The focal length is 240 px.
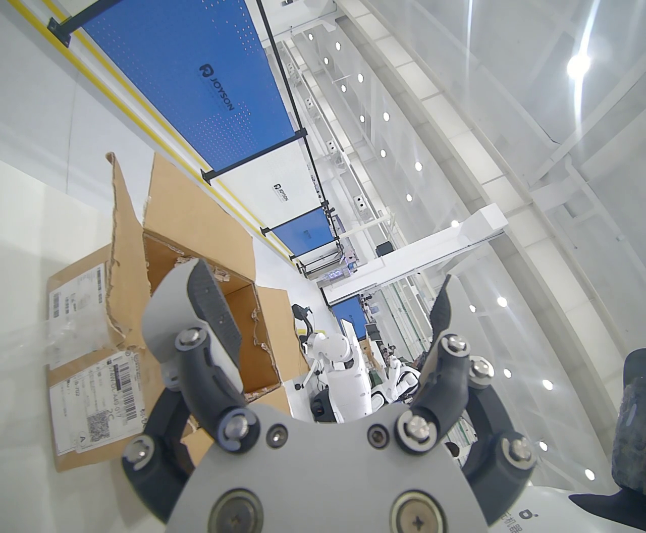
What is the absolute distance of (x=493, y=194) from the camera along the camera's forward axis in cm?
540.4

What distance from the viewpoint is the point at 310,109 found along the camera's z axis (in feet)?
28.202

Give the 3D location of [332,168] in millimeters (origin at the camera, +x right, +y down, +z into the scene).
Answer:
(120, -3461, 8448)

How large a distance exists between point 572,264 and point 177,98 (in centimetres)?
703.3

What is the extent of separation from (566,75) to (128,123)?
632.1 cm

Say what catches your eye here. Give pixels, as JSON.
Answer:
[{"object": "box", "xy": [129, 276]}]

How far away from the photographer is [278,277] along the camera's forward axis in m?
3.812

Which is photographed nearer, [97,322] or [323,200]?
[97,322]

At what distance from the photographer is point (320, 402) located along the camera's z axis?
8.824ft

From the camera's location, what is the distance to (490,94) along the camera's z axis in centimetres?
508.8

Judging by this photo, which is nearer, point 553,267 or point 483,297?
point 553,267

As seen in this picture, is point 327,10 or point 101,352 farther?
point 327,10

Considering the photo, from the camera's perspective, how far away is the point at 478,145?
223.99 inches

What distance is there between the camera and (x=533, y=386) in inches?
229.58

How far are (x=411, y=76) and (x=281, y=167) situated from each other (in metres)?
6.058

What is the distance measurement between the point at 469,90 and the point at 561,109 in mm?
2228

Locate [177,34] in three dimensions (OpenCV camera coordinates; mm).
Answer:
(-972, -1475, 1409)

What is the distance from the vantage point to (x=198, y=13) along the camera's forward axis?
134.6 centimetres
